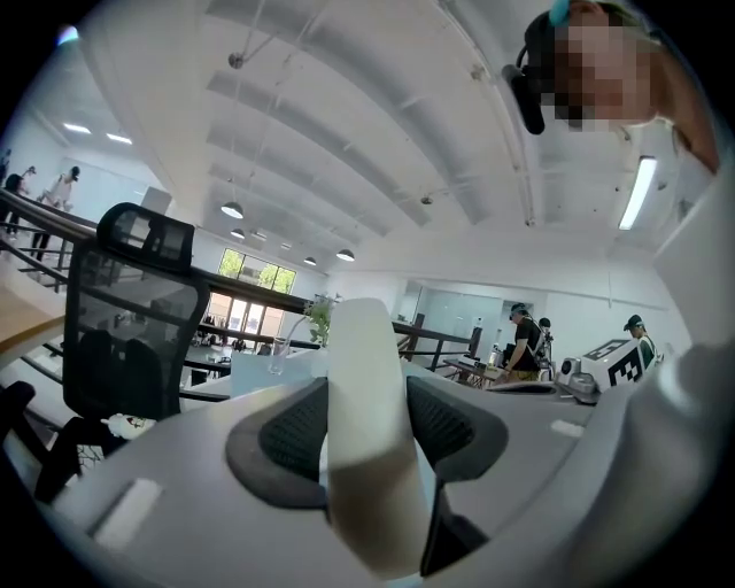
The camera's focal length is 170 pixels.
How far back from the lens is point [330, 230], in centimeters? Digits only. 523.7
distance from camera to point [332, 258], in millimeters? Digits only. 6919
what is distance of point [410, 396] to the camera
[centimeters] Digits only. 8.9
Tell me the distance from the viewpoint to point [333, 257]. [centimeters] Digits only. 688.5
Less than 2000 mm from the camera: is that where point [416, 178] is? no
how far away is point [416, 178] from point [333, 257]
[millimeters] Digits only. 4682
